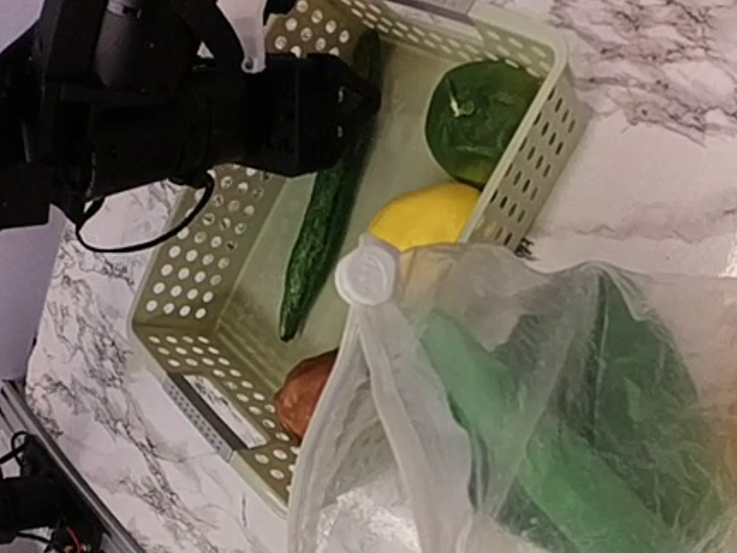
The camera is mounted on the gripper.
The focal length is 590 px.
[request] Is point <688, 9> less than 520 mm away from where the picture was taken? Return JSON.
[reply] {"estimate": true}
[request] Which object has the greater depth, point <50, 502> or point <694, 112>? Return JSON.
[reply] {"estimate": "point <50, 502>"}
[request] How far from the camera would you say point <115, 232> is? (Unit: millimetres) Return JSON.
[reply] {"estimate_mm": 588}
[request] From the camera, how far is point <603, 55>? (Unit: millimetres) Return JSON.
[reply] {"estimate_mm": 329}
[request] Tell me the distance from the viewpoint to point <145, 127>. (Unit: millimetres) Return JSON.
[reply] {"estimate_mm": 259}
